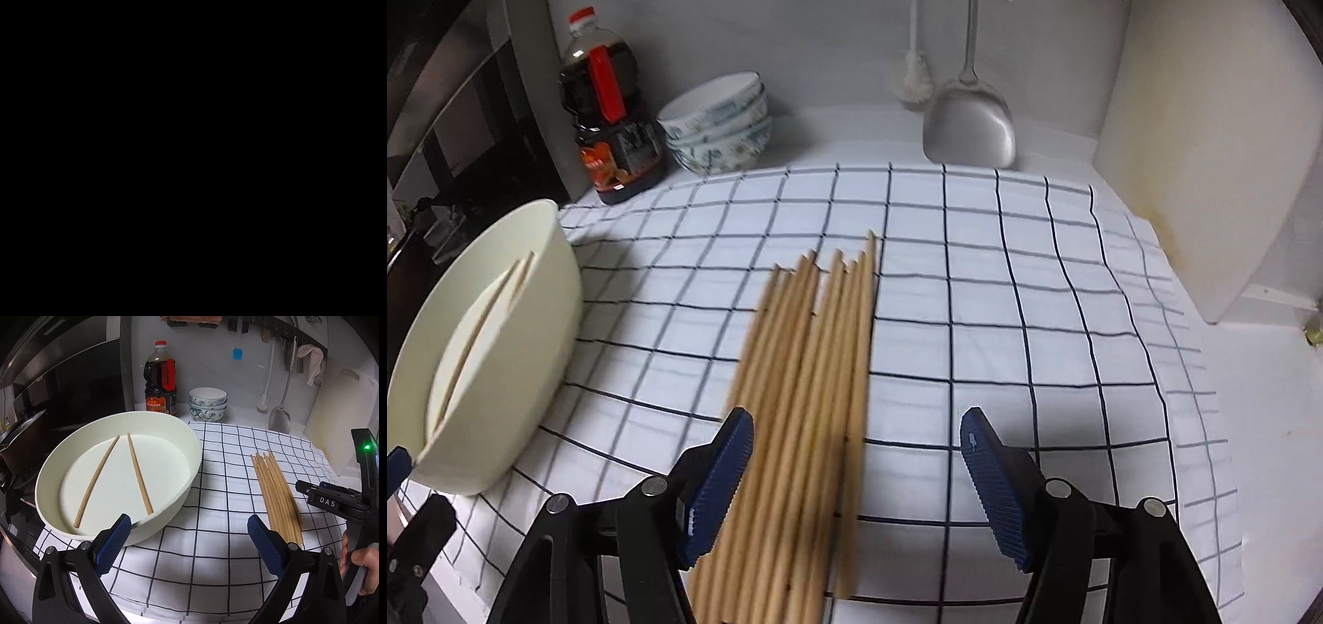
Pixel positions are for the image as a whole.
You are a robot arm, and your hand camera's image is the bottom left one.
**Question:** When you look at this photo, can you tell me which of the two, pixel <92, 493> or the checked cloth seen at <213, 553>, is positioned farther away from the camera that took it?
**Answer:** pixel <92, 493>

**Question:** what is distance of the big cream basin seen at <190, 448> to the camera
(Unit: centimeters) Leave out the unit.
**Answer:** 24.4

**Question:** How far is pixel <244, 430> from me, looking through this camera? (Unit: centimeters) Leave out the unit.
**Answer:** 38.3

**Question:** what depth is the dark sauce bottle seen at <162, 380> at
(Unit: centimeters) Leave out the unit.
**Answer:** 33.7

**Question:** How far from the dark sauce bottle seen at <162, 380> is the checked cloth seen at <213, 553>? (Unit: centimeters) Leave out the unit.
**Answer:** 41.7

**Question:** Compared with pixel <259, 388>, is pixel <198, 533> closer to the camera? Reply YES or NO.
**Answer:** YES.

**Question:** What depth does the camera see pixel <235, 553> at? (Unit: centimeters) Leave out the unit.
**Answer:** 17.0

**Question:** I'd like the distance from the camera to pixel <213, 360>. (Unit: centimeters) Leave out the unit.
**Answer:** 35.9

